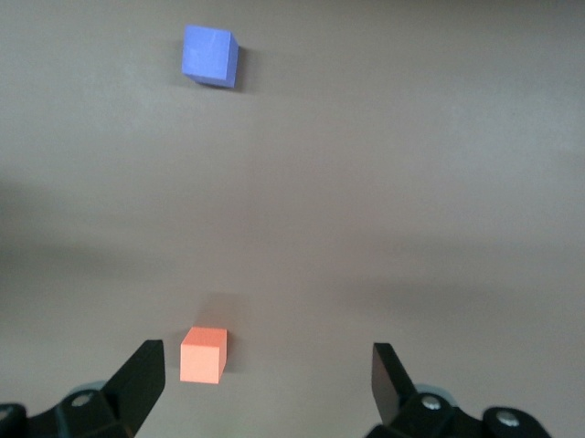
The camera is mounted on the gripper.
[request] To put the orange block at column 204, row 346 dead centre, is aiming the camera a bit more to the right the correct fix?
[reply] no
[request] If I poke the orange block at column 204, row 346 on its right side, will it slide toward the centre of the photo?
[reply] no
